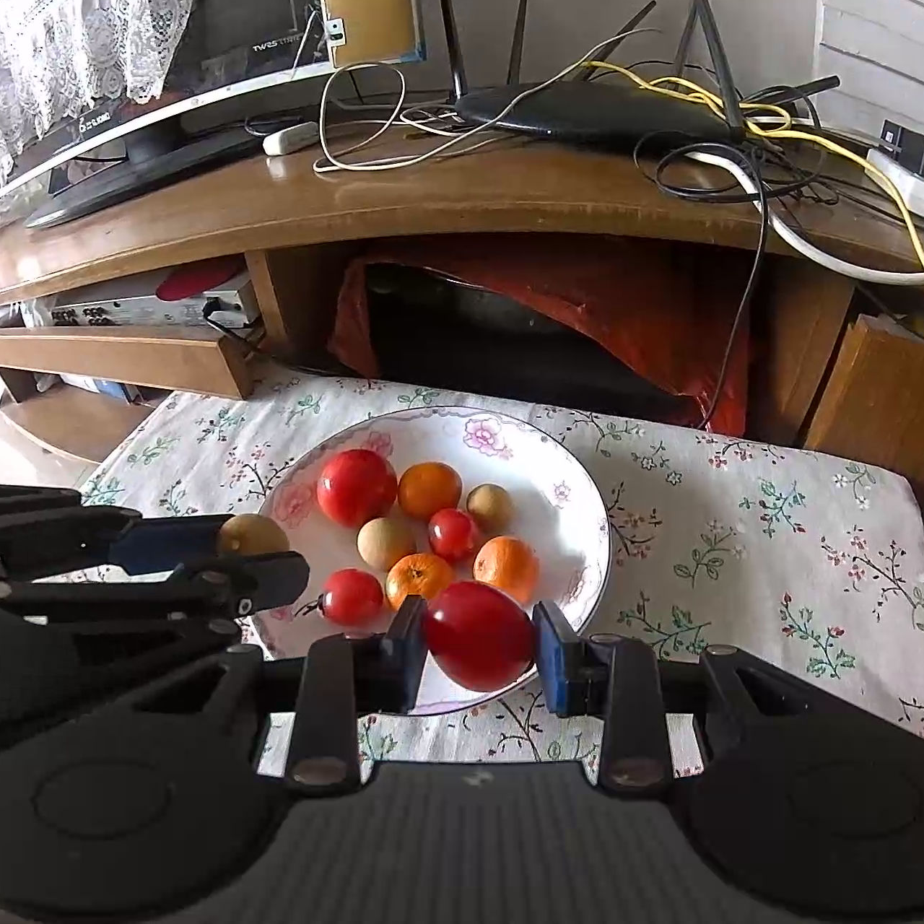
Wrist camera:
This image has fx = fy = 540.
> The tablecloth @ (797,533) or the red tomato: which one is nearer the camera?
red tomato
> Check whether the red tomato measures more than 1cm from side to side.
yes
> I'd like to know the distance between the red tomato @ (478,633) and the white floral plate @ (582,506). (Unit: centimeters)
15.4
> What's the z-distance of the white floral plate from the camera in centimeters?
27.0
